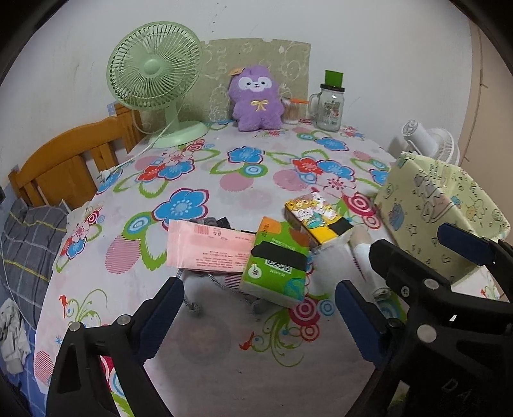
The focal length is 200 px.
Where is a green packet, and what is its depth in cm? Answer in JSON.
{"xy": [275, 272], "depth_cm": 15.2}
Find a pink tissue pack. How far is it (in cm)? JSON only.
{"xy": [195, 246], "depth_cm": 15.3}
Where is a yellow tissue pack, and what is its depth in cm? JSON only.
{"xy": [426, 193], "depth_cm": 14.8}
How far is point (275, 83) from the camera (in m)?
0.461
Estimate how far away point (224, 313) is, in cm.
16.0
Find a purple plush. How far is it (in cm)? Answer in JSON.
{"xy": [253, 91], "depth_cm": 43.5}
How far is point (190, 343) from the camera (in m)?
0.138
